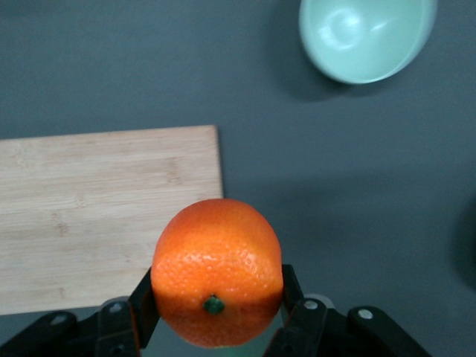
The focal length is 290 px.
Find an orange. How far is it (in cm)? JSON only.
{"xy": [217, 275], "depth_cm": 12.2}
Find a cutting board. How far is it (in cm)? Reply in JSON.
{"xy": [90, 200], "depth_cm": 36.6}
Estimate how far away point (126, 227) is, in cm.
37.8
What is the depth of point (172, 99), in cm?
35.2
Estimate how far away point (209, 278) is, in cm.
12.2
